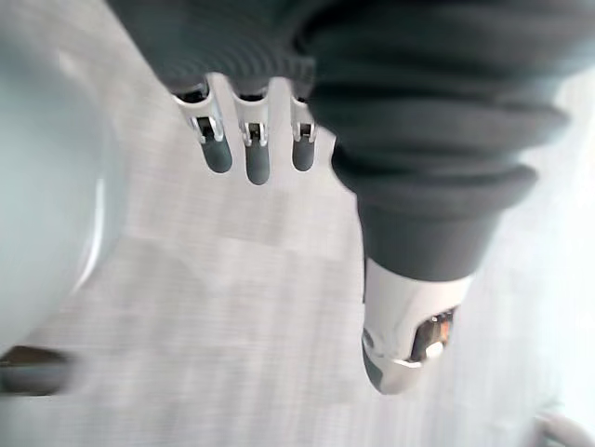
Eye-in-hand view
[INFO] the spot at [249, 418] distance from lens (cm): 62.8
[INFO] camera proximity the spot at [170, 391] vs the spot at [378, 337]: spot at [378, 337]
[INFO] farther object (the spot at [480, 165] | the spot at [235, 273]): spot at [235, 273]
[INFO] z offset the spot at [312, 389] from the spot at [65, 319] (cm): 26.1
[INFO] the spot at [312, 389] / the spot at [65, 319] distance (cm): 55.1
